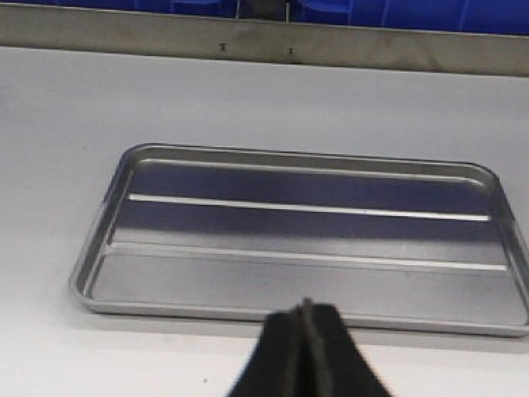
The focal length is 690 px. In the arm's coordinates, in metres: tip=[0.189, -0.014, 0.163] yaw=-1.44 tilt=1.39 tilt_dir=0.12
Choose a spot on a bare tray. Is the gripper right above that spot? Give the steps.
Bare tray: at (97, 257)
Where the gripper would land: below the picture
Error right in the picture ≈ -0.096 m
Error up in the picture ≈ 0.204 m
Picture right, in the arm's axes = (cos(yaw), sin(yaw)) = (cos(-1.44), sin(-1.44)) = (0.130, -0.991)
Picture up, in the arm's axes = (-sin(yaw), cos(yaw)) = (0.991, 0.130)
Move = error right × picture right + error up × picture up = -0.096 × (0.130, -0.991) + 0.204 × (0.991, 0.130) = (0.190, 0.122) m
New position = tip + move = (0.189, -0.014) + (0.190, 0.122) = (0.379, 0.108) m
Length of the move = √(0.190² + 0.122²) = 0.226 m
Lined up (within 0.02 m)? 0.226 ≥ 0.02, so no
